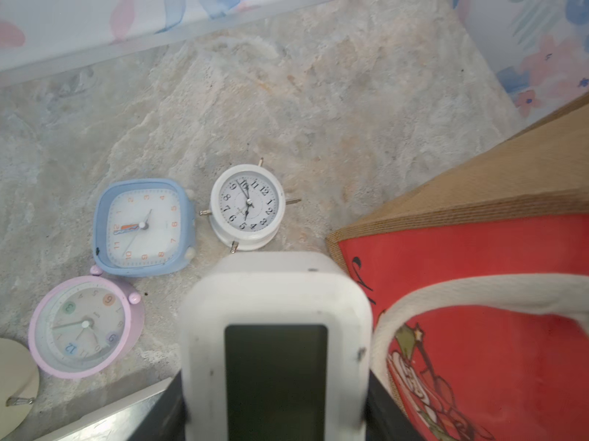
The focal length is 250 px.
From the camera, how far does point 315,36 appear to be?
1.289 ft

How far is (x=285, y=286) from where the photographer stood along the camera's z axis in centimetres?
6.6

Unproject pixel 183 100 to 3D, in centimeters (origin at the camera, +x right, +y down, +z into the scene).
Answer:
(-14.7, -14.7, 31.9)

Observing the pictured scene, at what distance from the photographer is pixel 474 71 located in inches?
17.88

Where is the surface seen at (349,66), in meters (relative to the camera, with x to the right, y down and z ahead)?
(0.084, -0.225, 0.394)

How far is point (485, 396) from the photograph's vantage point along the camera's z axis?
0.451 feet

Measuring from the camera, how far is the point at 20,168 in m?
0.259

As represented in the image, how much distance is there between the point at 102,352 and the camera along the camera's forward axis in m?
0.225

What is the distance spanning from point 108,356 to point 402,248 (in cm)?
27.5

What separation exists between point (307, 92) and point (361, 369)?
14.42 inches

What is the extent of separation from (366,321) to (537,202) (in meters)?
0.115

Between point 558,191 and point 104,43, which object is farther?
point 104,43

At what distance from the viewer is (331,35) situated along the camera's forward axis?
40.0 cm

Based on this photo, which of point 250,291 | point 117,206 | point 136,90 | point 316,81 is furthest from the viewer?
point 316,81

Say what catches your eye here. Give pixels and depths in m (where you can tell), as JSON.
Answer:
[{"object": "white digital alarm clock", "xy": [273, 302], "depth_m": 0.065}, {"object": "pink round clock", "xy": [84, 329], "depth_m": 0.226}, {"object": "white round analogue clock", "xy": [248, 206], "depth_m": 0.268}, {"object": "canvas bag", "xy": [487, 247]}, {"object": "white rope handle", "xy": [470, 294]}, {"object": "marbled tabletop", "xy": [316, 115], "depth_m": 0.361}]

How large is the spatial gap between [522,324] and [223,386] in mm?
136

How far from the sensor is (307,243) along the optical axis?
0.315 metres

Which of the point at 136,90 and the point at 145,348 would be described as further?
the point at 136,90
